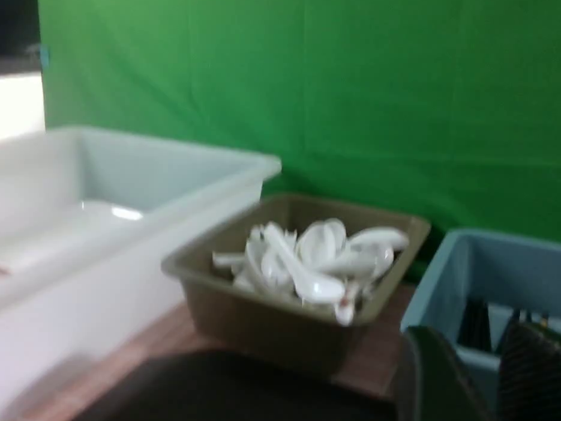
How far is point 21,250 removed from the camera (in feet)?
2.452

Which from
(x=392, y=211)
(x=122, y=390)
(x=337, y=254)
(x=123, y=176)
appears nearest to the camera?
(x=122, y=390)

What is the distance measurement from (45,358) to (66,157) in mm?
499

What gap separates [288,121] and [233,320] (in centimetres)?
32.5

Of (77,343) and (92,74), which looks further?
(92,74)

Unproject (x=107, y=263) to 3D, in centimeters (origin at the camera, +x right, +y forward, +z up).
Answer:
(-16.0, 50.2, -4.9)

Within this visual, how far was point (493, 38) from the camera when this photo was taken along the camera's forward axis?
24.26 inches

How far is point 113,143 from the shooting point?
33.99 inches

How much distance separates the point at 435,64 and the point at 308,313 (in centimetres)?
35.4

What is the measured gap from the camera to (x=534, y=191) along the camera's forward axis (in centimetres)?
64.9

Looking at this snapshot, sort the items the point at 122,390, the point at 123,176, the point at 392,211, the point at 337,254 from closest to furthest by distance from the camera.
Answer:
the point at 122,390
the point at 337,254
the point at 392,211
the point at 123,176

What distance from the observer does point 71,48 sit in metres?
0.888

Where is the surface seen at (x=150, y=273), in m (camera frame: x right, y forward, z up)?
(-0.137, 0.569, -0.066)

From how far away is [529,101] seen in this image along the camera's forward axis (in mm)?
621

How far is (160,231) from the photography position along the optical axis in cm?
55.1

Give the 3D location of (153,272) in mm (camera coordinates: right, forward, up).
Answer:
(-134, 573, -65)

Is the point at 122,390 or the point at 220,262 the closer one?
the point at 122,390

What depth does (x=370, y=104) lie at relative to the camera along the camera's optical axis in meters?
0.700

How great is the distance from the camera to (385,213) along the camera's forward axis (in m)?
0.718

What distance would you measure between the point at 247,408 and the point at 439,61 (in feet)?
1.462

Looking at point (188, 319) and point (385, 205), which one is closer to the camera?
point (188, 319)

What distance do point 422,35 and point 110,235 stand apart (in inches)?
16.65

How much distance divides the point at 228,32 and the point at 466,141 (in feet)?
1.149
